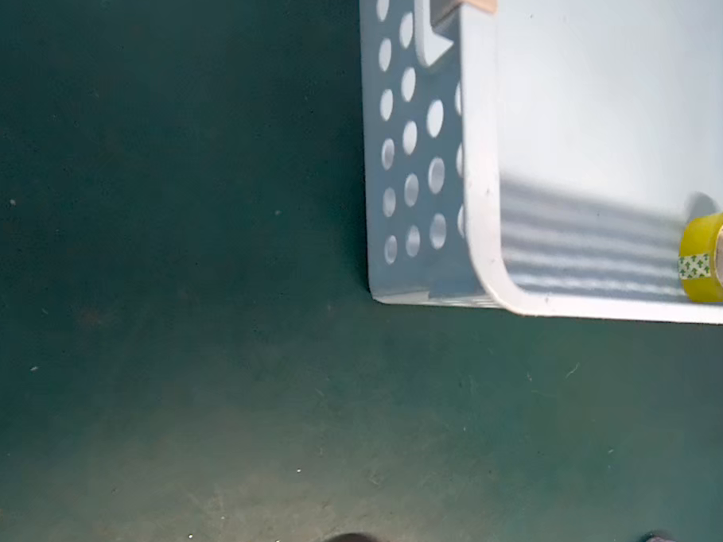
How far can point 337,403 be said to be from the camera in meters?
0.196

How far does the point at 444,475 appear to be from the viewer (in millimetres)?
213

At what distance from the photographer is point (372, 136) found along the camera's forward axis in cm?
20.0

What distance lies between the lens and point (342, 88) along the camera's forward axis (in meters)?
0.207

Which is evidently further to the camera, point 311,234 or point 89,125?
point 311,234

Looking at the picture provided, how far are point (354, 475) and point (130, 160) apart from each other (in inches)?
4.74

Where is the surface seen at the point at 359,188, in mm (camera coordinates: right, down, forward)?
(1, -26, 207)

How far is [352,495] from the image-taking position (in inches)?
7.69

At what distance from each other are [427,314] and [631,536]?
7.13 inches

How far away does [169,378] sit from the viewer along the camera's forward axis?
0.570ft

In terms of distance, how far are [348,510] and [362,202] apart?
0.355 feet

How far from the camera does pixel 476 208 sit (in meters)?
0.127

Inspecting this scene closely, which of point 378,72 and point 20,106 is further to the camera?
point 378,72

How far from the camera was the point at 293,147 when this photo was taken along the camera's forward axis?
19.8 centimetres

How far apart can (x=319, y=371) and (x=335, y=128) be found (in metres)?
0.081

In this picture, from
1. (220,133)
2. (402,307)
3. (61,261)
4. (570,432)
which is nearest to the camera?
(61,261)

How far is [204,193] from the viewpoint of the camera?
18.4 centimetres

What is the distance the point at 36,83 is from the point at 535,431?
0.214 m

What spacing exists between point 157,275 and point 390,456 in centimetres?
10.1

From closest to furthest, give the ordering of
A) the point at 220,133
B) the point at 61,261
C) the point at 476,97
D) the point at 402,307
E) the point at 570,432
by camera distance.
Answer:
1. the point at 476,97
2. the point at 61,261
3. the point at 220,133
4. the point at 402,307
5. the point at 570,432

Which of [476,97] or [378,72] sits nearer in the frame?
[476,97]

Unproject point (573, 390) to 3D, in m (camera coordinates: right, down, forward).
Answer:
(0.106, 0.056, 0.250)

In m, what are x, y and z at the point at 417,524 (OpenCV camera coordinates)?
(0.023, 0.098, 0.206)
